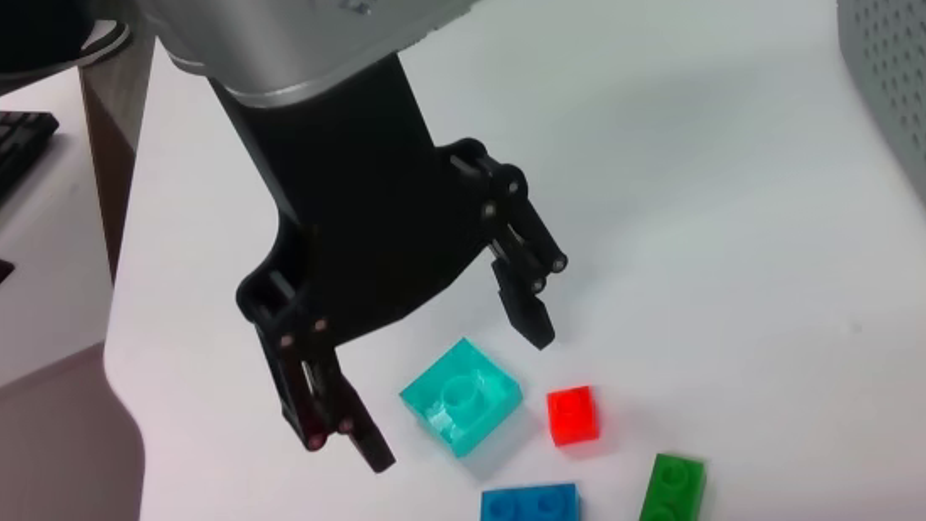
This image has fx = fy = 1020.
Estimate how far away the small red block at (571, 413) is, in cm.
34.0
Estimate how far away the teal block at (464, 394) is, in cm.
34.0
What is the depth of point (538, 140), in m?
0.457
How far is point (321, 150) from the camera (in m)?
0.245
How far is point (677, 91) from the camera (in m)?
0.459
